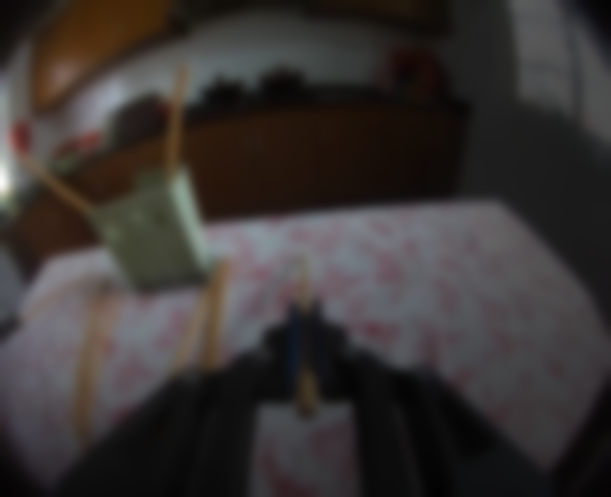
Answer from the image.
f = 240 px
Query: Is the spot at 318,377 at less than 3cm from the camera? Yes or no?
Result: no
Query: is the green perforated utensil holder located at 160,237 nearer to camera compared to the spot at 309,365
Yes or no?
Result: no
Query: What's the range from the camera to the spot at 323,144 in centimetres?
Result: 129.2cm
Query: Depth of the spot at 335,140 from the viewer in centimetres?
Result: 128.4cm
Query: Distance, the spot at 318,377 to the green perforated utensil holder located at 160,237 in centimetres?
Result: 23.2cm
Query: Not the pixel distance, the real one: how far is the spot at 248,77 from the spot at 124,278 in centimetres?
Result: 172.3cm
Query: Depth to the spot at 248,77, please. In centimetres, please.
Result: 137.6cm
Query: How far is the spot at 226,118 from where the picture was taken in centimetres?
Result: 110.5cm
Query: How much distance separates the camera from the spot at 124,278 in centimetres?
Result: 29.5cm
